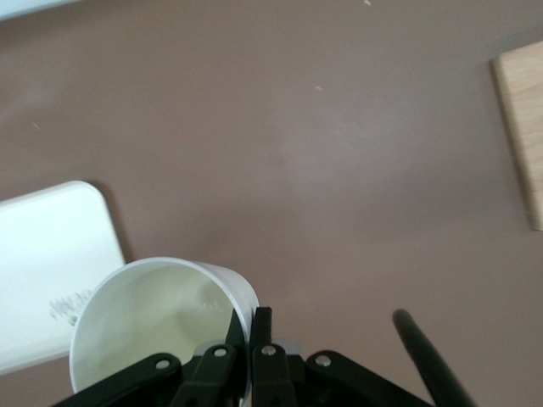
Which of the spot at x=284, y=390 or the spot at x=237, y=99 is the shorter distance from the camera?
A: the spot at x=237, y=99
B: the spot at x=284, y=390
B: the spot at x=284, y=390

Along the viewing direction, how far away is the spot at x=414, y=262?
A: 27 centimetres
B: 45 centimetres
B: 45 centimetres

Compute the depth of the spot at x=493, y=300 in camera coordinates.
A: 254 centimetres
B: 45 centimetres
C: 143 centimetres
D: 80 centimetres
B: 45 centimetres

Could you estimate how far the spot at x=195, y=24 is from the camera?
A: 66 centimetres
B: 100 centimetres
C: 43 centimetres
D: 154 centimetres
C: 43 centimetres

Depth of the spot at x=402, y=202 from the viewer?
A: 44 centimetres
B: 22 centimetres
A: 44 centimetres

